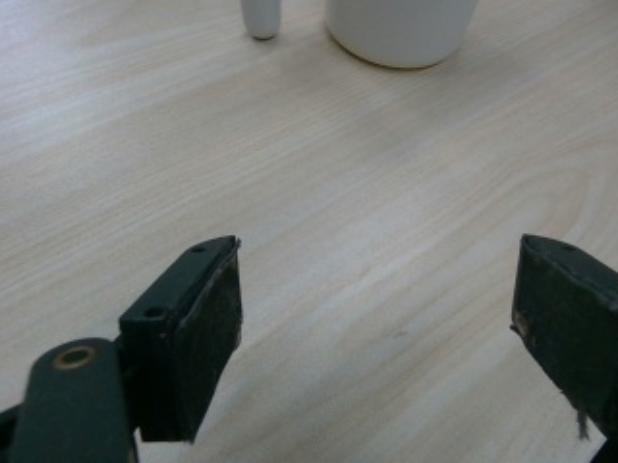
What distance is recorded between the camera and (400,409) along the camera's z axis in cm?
11.5

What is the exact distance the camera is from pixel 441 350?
12.5 cm

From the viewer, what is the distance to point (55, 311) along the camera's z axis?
0.422 ft

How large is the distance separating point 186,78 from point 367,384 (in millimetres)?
147

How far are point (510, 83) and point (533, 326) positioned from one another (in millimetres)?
153

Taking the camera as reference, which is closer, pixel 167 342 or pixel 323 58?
pixel 167 342

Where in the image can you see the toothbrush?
(259,16)

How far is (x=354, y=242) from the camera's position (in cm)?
14.4

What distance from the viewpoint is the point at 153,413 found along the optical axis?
0.069 meters

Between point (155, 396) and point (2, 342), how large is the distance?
83 millimetres

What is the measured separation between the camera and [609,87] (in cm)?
19.7

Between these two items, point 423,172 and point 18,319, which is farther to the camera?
point 423,172

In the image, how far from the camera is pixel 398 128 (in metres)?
0.175

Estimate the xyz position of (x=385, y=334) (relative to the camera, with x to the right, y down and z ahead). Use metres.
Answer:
(0.024, 0.032, 0.127)

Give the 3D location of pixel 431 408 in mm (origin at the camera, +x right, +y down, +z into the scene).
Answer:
(35, 50, 116)

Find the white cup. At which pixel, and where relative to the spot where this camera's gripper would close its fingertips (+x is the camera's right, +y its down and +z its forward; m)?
(400, 29), offset (0.020, -0.095, 0.066)

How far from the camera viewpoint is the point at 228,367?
4.76 inches

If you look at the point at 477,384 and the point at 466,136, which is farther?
the point at 466,136

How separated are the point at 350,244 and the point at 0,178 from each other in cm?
12.3
